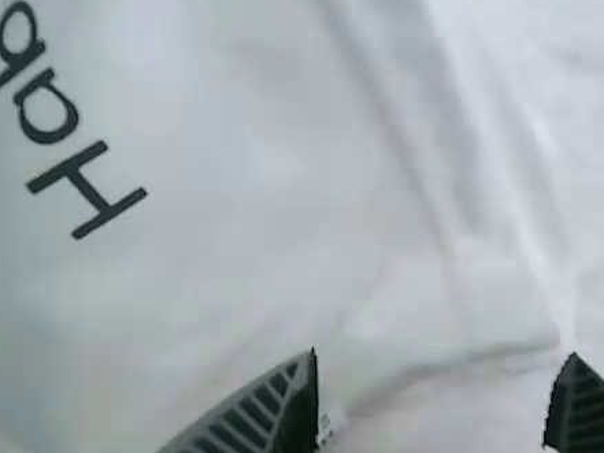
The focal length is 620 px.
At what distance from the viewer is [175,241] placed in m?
0.18

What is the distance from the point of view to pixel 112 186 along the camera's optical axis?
18.2 centimetres

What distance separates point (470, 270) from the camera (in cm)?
17.8

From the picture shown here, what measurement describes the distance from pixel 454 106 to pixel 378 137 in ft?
0.07

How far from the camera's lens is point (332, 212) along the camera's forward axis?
0.583 feet

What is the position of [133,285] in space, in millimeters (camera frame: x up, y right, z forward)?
(-18, -50, 190)

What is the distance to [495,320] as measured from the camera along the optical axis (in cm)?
18.2

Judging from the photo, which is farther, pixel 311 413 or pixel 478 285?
pixel 478 285

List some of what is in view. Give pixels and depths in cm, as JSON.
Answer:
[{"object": "folded white shirt", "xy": [215, 216], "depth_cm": 18.2}]

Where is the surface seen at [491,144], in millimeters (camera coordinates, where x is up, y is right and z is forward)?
(22, 51, 165)

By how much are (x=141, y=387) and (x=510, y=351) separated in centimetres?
11.7

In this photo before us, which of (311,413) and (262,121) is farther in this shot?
(262,121)

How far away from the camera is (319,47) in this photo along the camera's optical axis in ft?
0.54

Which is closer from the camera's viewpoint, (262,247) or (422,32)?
(422,32)

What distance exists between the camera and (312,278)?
185mm

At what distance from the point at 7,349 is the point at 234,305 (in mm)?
74

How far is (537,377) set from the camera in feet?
0.61

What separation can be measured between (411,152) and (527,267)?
4.9cm
